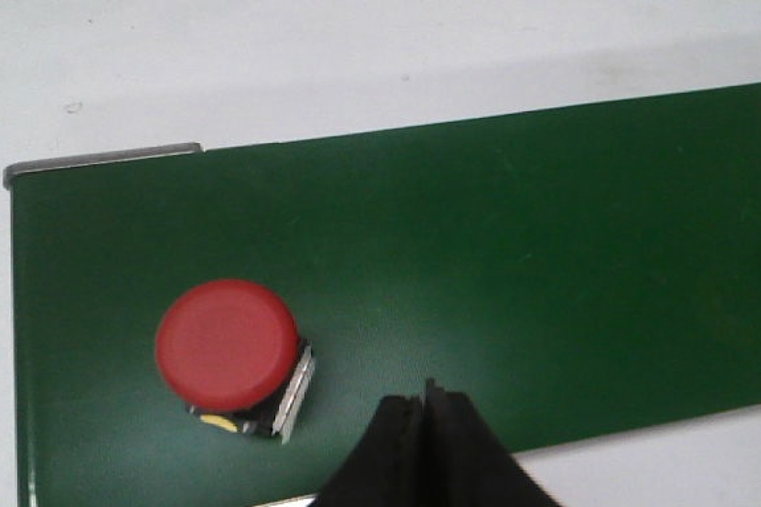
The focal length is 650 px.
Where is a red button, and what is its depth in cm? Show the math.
Pixel: (226, 343)
Opposite edges: (171, 386), (282, 302)
Apparent size = sqrt((282 - 171)**2 + (386 - 302)**2) = 139 px
Physical size ~ 4.2 cm
Distance = focal length * physical size / apparent size = 650 * 4.2 / 139 = 19.6 cm
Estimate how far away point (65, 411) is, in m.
0.242
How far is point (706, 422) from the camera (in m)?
0.337
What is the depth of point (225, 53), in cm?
36.8
